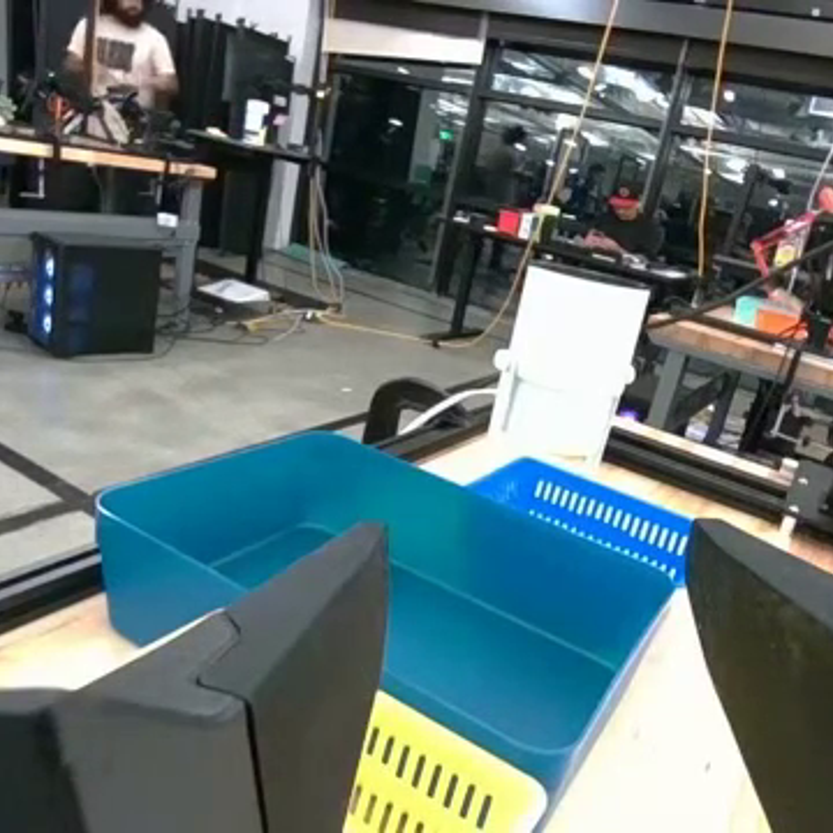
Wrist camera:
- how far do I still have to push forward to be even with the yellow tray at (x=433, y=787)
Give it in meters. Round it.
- 0.11 meters
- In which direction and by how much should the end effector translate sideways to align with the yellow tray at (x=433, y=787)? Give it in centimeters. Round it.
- left: 3 centimeters
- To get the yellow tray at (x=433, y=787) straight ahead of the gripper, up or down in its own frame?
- down
